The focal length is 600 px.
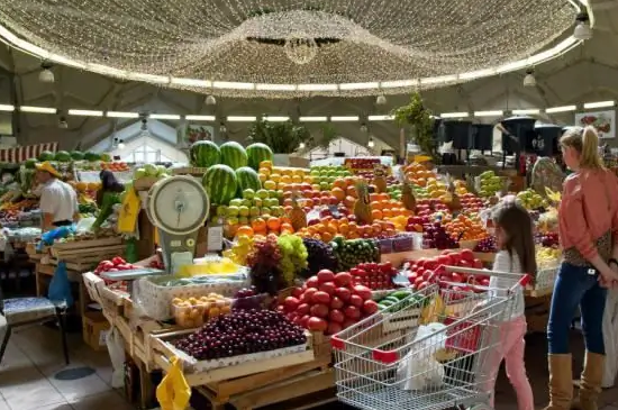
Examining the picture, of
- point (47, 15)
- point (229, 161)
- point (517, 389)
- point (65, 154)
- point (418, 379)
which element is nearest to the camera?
point (418, 379)

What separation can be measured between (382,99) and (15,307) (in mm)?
9719

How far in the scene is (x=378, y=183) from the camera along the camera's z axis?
22.4 ft

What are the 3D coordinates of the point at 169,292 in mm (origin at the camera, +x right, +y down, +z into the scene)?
(-757, 474, 3211)

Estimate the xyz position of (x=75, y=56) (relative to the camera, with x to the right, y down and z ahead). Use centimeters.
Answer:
(-279, -177, 705)

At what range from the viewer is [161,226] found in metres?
3.56

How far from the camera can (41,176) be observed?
21.7 feet

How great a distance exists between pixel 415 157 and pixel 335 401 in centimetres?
488

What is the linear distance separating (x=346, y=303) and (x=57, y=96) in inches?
846

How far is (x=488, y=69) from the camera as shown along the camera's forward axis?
8611 mm

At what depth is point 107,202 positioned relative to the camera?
5.70 metres

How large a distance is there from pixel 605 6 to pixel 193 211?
17.1m

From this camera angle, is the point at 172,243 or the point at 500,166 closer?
the point at 172,243

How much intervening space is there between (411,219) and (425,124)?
125 inches

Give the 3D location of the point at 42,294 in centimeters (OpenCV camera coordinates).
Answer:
(-282, 95, 624)

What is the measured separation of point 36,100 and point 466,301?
21.9 meters

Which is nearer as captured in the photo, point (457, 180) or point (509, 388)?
point (509, 388)

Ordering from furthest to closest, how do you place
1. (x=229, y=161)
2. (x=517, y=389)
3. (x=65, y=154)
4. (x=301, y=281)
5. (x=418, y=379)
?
(x=65, y=154) → (x=229, y=161) → (x=301, y=281) → (x=517, y=389) → (x=418, y=379)

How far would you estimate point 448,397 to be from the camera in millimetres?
2578

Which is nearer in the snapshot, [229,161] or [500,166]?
[229,161]

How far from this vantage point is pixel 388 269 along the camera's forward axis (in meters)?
3.99

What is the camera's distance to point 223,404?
302cm

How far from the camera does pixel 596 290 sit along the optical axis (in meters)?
3.50
